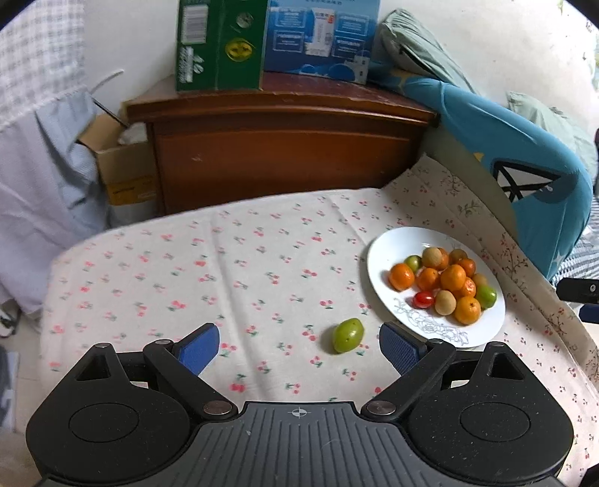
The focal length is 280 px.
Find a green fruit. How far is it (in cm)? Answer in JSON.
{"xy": [348, 333], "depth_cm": 24.6}
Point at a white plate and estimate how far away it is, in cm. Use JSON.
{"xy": [398, 244], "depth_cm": 36.9}
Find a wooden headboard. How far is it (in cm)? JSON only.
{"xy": [302, 132], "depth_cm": 38.5}
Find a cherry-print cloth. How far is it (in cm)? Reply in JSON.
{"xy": [275, 269], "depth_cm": 32.1}
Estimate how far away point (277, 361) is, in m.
0.24
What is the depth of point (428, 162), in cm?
43.6
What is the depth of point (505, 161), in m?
0.29
